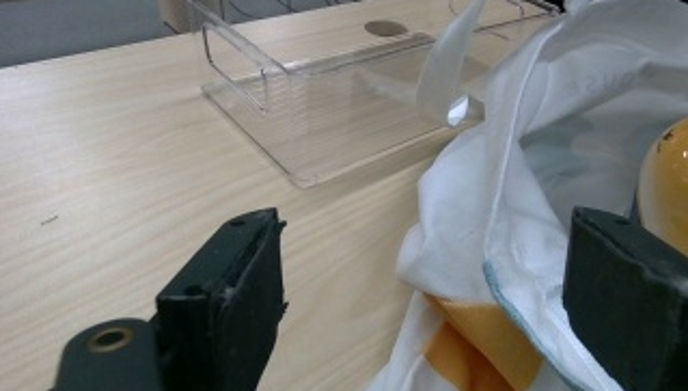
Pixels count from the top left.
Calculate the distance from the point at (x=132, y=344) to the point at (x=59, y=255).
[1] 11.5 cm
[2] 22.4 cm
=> [2] 22.4 cm
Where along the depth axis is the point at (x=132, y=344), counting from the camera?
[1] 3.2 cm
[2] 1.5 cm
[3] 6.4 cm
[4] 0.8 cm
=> [3] 6.4 cm
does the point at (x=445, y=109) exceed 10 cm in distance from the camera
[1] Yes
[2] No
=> [1] Yes
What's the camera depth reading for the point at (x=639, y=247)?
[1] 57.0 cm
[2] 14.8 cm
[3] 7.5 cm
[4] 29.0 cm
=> [3] 7.5 cm
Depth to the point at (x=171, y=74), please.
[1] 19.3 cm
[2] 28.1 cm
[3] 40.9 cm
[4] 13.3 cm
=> [3] 40.9 cm
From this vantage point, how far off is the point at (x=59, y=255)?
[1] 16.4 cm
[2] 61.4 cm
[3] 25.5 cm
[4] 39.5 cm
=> [3] 25.5 cm
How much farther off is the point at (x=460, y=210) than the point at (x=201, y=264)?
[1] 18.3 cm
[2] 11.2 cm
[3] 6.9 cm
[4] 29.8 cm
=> [2] 11.2 cm
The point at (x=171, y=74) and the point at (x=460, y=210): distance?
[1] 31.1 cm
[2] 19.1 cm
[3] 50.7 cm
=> [1] 31.1 cm
